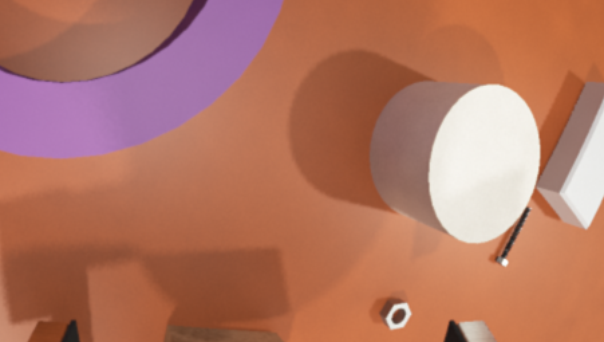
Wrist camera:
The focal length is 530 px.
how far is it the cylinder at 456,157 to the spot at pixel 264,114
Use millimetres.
58 millimeters.
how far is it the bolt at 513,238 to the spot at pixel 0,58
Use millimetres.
197 millimeters.
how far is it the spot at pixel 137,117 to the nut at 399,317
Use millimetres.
123 millimeters.
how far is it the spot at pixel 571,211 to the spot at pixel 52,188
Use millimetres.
198 millimeters.
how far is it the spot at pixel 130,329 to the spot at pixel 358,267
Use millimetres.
79 millimeters.
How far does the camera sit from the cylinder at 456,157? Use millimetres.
148 millimeters.
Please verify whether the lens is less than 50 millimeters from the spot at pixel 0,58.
No.
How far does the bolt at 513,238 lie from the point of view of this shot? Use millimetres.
207 millimeters.
